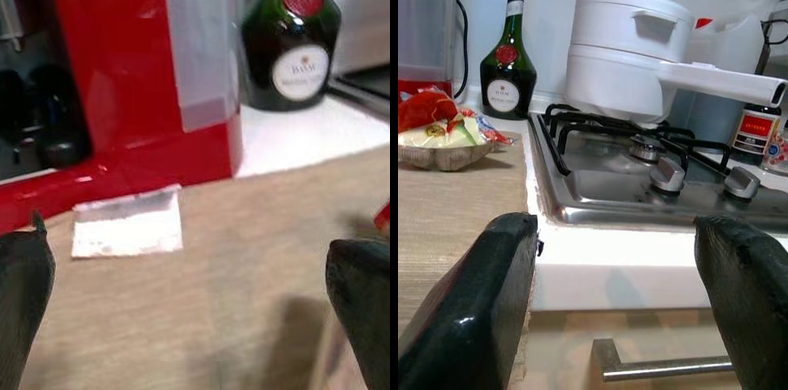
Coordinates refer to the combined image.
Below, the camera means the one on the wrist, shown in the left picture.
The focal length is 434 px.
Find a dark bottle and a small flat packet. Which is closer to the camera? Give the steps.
Dark bottle: pixel (302, 30), depth ≈ 41.3 cm
Small flat packet: pixel (127, 224), depth ≈ 30.0 cm
Compare the depths: 30.0 < 41.3
Answer: small flat packet
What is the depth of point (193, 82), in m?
0.306
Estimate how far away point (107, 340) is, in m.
0.218
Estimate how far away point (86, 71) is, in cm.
28.5
